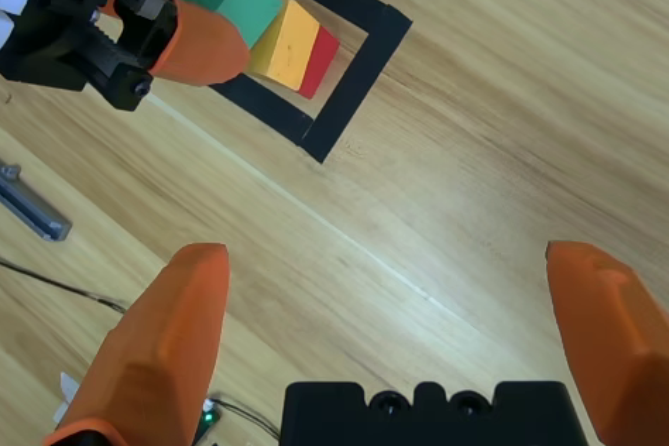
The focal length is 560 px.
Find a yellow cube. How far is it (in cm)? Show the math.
Position in the image: (280, 55)
Edges: (271, 79), (300, 6)
Apparent size = √((300 - 271)² + (79 - 6)²) = 79 px
True size ≈ 3.9 cm
Distance = focal length · true size / apparent size = 560 · 3.9 / 79 = 27.6 cm
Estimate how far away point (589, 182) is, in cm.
30.8
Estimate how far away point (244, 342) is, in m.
0.369
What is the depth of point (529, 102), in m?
0.315
